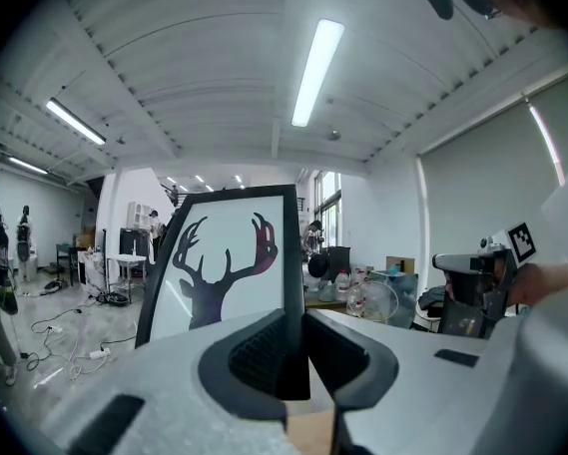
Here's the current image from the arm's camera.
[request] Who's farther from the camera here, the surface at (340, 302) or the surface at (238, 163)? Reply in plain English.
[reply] Ranking the surface at (340, 302) and the surface at (238, 163) by depth, the farther comes out as the surface at (238, 163).
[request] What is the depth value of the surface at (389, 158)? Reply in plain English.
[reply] The depth of the surface at (389, 158) is 2.23 metres.
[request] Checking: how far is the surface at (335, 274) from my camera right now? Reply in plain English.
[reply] The scene depth at the surface at (335, 274) is 2.93 metres.
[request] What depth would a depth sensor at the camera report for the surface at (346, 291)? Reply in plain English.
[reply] The estimated depth of the surface at (346, 291) from the camera is 2.35 metres.
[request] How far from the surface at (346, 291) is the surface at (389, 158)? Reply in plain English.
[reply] Between the surface at (389, 158) and the surface at (346, 291), the distance is 2.53 metres.
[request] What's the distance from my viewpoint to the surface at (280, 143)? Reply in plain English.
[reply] Looking through the camera, the surface at (280, 143) is about 2.52 metres away.
